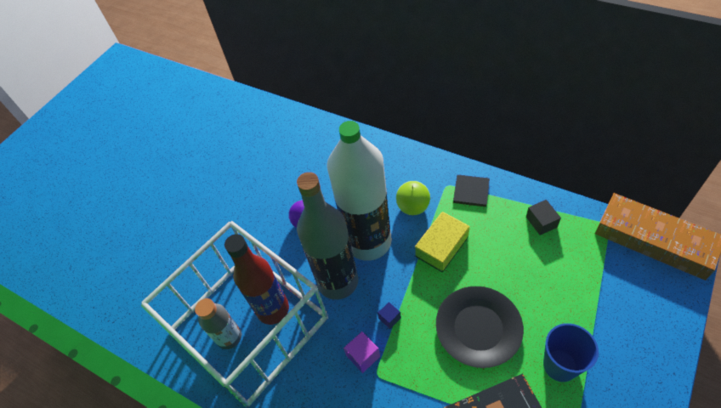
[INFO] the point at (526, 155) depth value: 1520 mm
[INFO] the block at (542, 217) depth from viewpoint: 961 mm
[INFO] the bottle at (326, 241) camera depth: 791 mm
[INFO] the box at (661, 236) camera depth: 910 mm
